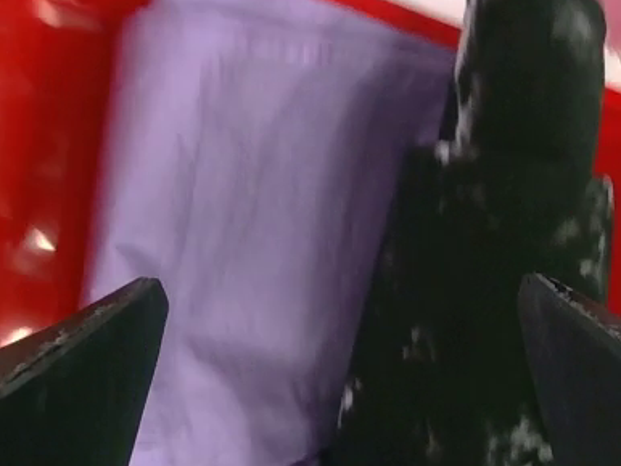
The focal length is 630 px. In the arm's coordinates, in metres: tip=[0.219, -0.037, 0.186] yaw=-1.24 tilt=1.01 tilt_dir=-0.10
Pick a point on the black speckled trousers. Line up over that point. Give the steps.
Black speckled trousers: at (486, 343)
Spot straight below the gripper: (172, 237)
Gap right in the picture ≈ 0.093 m
Gap up in the picture ≈ -0.039 m
Picture right, in the arm's axes = (cos(yaw), sin(yaw)) = (cos(-1.24), sin(-1.24)) = (0.325, -0.946)
Picture up, in the arm's axes = (-sin(yaw), cos(yaw)) = (0.946, 0.325)
Move = gap right × picture right + gap up × picture up = 0.093 × (0.325, -0.946) + (-0.039) × (0.946, 0.325) = (-0.007, -0.101) m
Target = tip + move = (0.219, -0.037) + (-0.007, -0.101) = (0.212, -0.138) m
Distance to move = √((-0.007)² + (-0.101)²) = 0.101 m
Already lined up (within 0.02 m)? 0.101 ≥ 0.02, so no
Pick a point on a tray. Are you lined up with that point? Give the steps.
Tray: at (4, 134)
Spot straight below the gripper: (172, 237)
Gap right in the picture ≈ -0.059 m
Gap up in the picture ≈ 0.037 m
Picture right, in the arm's axes = (cos(yaw), sin(yaw)) = (cos(-1.24), sin(-1.24)) = (0.325, -0.946)
Picture up, in the arm's axes = (-sin(yaw), cos(yaw)) = (0.946, 0.325)
Move = gap right × picture right + gap up × picture up = -0.059 × (0.325, -0.946) + 0.037 × (0.946, 0.325) = (0.016, 0.068) m
Target = tip + move = (0.219, -0.037) + (0.016, 0.068) = (0.235, 0.031) m
Distance to move = √(0.016² + 0.068²) = 0.070 m
Lined up (within 0.02 m)? 0.070 ≥ 0.02, so no
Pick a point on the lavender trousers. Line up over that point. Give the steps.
Lavender trousers: at (245, 182)
Spot straight below the gripper: (172, 237)
Gap right in the picture ≈ 0.031 m
Gap up in the picture ≈ 0.022 m
Picture right, in the arm's axes = (cos(yaw), sin(yaw)) = (cos(-1.24), sin(-1.24)) = (0.325, -0.946)
Picture up, in the arm's axes = (-sin(yaw), cos(yaw)) = (0.946, 0.325)
Move = gap right × picture right + gap up × picture up = 0.031 × (0.325, -0.946) + 0.022 × (0.946, 0.325) = (0.031, -0.022) m
Target = tip + move = (0.219, -0.037) + (0.031, -0.022) = (0.250, -0.059) m
Distance to move = √(0.031² + (-0.022)²) = 0.038 m
Already lined up (within 0.02 m)? 0.038 ≥ 0.02, so no
